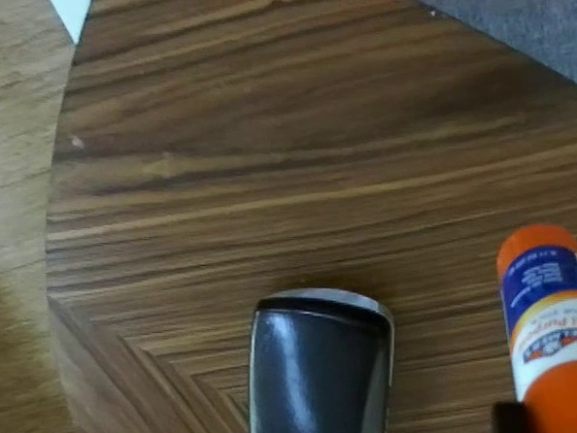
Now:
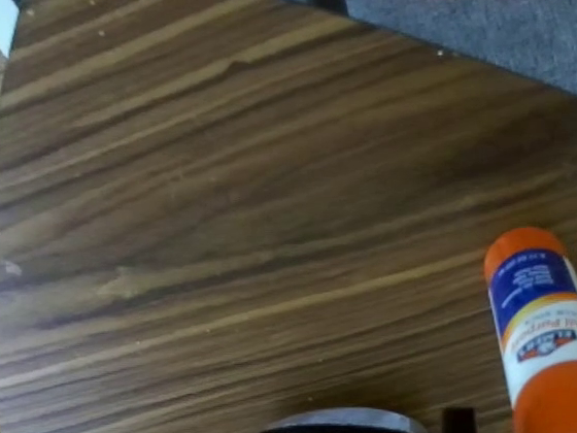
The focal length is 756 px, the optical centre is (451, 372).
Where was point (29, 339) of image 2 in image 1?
[83, 202]
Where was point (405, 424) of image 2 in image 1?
[374, 305]
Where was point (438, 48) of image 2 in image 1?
[431, 9]
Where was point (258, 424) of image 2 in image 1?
[257, 295]
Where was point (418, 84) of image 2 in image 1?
[414, 34]
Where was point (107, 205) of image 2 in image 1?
[161, 100]
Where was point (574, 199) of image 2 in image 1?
[525, 140]
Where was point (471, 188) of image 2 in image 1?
[446, 122]
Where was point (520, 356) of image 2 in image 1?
moved
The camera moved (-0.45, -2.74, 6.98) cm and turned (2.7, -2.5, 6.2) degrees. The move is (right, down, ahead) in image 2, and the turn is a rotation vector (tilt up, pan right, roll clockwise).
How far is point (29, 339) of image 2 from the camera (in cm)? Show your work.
Same point in image 1: (83, 202)
Lens distortion: small
Corrected for the turn = (83, 202) rotated by (-2.7, 2.5, -6.2) degrees = (112, 280)
Disparity in x = 112 − 29 = 83 px
Pixels from centre = 112 − 451 = -339 px
Depth = (focal length × move right − pixels from centre × move ahead) / disparity = (756 × (-0.45) − (-339) × 6.98) / 83 = (-340.2 − (-2366.22)) / 83 = 2026.02 / 83 = 24.4 cm
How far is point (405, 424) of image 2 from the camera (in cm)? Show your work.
Same point in image 1: (374, 305)
Lens distortion: small
Corrected for the turn = (374, 305) rotated by (-2.7, 2.5, -6.2) degrees = (403, 348)
Disparity in y = 348 − 424 = -76 px
Pixels from centre = 348 − 372 = -24 px
Depth = (focal length × move down − pixels from centre × move ahead) / disparity = (756 × (-2.74) − (-24) × 6.98) / (-76) = (-2071.44 − (-167.52)) / (-76) = -1903.92 / (-76) = 25.1 cm
